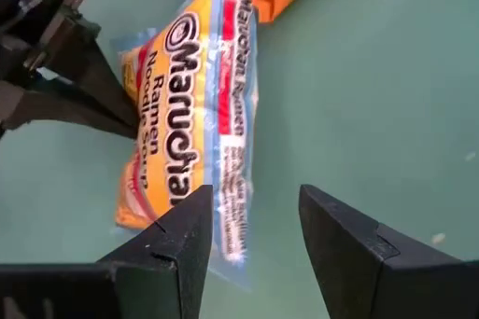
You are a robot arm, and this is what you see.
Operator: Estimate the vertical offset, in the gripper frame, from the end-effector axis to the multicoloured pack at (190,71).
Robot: Up by 4.1 centimetres.
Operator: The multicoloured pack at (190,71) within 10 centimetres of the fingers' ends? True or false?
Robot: True.
